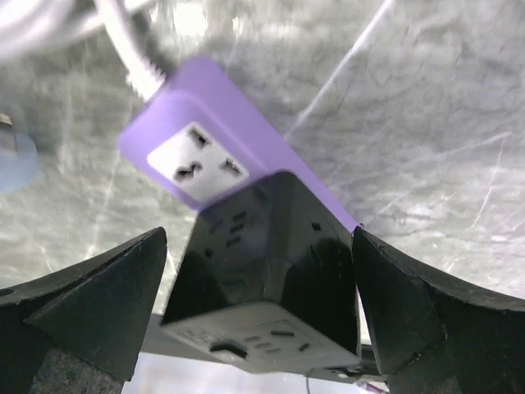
Question: In pixel coordinates where y counts downward from the top row, which of the black cube socket or the purple power strip has the smaller y value?
[A] the black cube socket
[B] the purple power strip
Answer: B

Question: Rejecting the object shown higher in the frame, which of the black cube socket or the purple power strip would be chosen?
[A] the black cube socket
[B] the purple power strip
Answer: A

